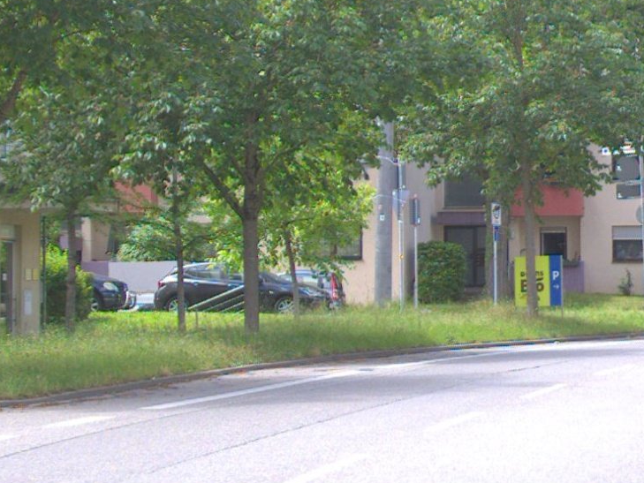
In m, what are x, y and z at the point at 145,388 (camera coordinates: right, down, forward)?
(-2.02, 1.66, 34.79)

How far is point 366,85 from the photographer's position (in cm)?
4329

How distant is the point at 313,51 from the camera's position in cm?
4468

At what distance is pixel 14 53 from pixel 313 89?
7610 mm

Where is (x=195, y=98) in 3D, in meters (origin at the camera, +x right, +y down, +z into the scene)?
(-1.76, -2.00, 42.52)

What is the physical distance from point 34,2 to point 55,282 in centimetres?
2415

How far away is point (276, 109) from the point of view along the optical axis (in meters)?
43.8

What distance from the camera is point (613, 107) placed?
5744cm

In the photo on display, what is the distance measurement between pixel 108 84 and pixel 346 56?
7.49 metres

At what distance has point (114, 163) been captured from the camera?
144 ft

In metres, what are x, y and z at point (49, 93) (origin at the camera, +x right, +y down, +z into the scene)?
(-3.20, -1.72, 35.66)

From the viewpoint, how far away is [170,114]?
4281 cm

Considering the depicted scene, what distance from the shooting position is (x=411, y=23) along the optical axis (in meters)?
44.7

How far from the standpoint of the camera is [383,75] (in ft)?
143

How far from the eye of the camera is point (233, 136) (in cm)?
4205
